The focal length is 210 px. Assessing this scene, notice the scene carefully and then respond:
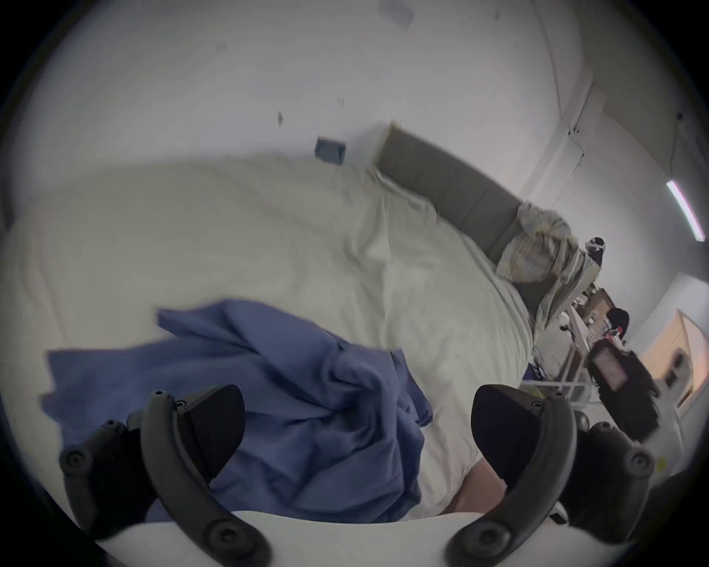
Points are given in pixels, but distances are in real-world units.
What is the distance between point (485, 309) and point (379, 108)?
1152 millimetres

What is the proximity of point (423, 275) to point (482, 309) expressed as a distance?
135 millimetres

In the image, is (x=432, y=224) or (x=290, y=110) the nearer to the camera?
(x=432, y=224)

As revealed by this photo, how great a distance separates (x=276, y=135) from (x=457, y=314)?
3.171ft

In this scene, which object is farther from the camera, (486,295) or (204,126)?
(204,126)

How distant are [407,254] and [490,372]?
1.014ft

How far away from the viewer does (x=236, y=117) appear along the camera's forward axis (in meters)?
0.595

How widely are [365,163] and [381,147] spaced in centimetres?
14.4

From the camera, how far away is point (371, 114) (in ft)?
2.903

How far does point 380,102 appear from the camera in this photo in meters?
0.862

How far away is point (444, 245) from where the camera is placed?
48.8cm

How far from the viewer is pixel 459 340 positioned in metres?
0.304

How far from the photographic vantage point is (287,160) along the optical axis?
80.7 centimetres

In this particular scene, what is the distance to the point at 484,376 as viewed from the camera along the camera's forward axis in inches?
9.94

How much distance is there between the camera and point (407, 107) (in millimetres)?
941

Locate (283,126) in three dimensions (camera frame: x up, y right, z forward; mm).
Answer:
(700, -316, 725)

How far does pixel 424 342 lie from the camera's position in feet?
1.015

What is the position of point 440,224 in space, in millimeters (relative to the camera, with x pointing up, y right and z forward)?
(178, 254, 575)

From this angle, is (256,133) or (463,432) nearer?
(463,432)

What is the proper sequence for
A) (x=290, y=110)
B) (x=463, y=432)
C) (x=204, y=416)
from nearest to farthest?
(x=204, y=416)
(x=463, y=432)
(x=290, y=110)

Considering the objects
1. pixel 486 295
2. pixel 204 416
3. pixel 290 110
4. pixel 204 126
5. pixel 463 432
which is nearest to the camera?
pixel 204 416

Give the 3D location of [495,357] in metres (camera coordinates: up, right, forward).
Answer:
(-0.114, 0.221, 0.270)

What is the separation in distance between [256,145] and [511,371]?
1.093m
